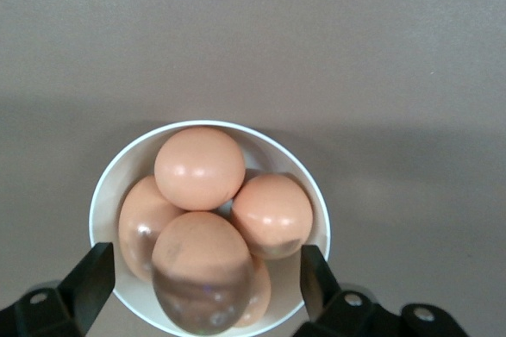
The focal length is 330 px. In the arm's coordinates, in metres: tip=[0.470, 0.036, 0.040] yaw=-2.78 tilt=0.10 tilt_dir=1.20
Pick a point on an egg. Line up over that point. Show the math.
Egg: at (203, 269)
Where the gripper would land: (210, 252)
Error right in the image ≈ 0.000 m
Error up in the image ≈ 0.009 m, after correcting for the viewing angle (in raw pixels, the point is below the landing spot)
Image right, in the arm's axes = (cos(yaw), sin(yaw)) = (cos(-2.78), sin(-2.78)) = (-0.935, -0.354)
Image up, in the arm's axes = (-sin(yaw), cos(yaw)) = (0.354, -0.935)
Move = error right · image right + error up · image up = 0.000 · (-0.935, -0.354) + 0.009 · (0.354, -0.935) = (0.003, -0.008) m
Target = tip + move = (0.470, 0.036) + (0.003, -0.008) = (0.473, 0.028) m
Length of the move = √(0.003² + (-0.008)²) = 0.009 m
Lined up to begin with (within 0.02 m)? 0.009 < 0.02, so yes
